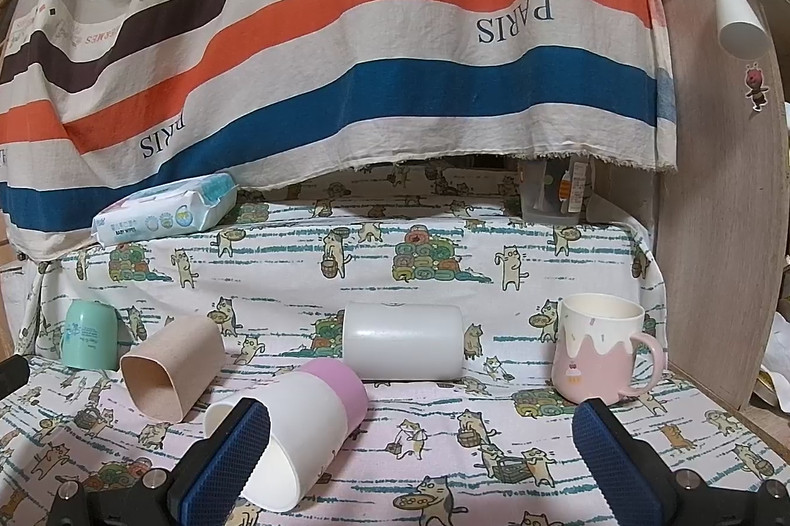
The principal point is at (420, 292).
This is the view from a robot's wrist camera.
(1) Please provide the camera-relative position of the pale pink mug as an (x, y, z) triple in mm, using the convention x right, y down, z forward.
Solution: (149, 27, 283)
